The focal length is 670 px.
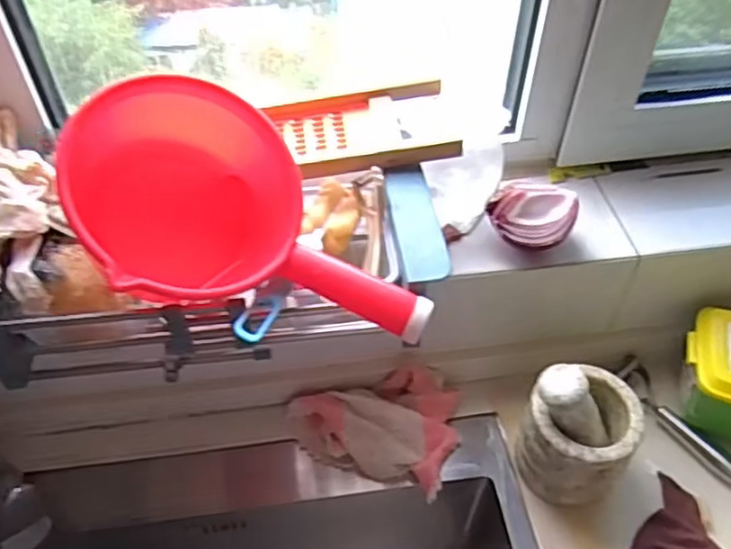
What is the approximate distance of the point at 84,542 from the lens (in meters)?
0.81

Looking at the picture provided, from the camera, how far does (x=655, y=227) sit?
0.69 m

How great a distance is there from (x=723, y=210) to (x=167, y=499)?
2.462 ft

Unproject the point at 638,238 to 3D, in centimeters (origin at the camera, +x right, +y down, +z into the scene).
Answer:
(28.1, -3.7, 68.5)

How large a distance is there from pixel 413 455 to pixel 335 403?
9.5 cm

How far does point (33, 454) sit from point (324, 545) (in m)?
0.39

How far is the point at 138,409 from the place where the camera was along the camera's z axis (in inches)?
29.50

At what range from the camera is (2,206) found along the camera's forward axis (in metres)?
0.50

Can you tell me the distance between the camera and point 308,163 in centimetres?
62.1

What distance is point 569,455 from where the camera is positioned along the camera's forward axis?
592 mm

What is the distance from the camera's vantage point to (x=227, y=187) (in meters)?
0.58

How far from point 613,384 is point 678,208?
0.21m

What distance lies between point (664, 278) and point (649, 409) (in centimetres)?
14.7

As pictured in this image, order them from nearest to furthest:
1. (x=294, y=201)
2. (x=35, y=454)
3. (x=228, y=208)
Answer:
(x=294, y=201) → (x=228, y=208) → (x=35, y=454)

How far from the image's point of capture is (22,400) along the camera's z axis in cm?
69.2

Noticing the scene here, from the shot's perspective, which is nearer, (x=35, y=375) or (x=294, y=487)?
(x=35, y=375)

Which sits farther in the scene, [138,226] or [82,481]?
[82,481]

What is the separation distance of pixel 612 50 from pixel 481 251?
0.23 meters

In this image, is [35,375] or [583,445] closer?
[35,375]

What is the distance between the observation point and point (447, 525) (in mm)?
846

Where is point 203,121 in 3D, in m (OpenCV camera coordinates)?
(-0.139, -0.132, 0.573)

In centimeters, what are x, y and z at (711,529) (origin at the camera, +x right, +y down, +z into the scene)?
(34.5, 25.4, 66.4)

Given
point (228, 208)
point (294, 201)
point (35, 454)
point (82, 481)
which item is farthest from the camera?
point (82, 481)
